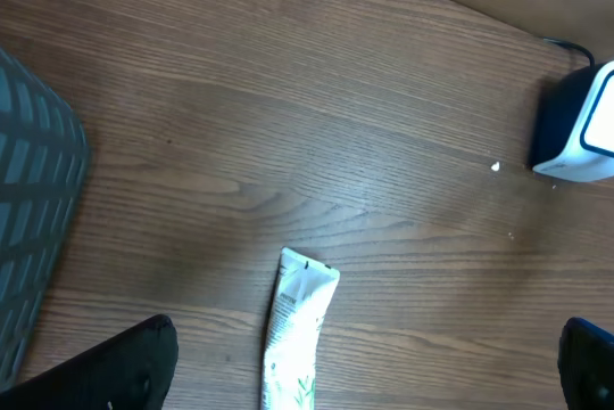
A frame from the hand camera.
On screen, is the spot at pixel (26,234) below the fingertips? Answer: No.
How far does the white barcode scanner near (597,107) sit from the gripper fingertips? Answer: 15.8 in.
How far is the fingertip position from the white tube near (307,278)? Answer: 9.8 in.
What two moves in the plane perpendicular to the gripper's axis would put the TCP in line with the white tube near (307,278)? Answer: 2.0 in left, then 5.3 in down.
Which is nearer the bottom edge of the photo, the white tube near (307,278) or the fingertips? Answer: The fingertips.
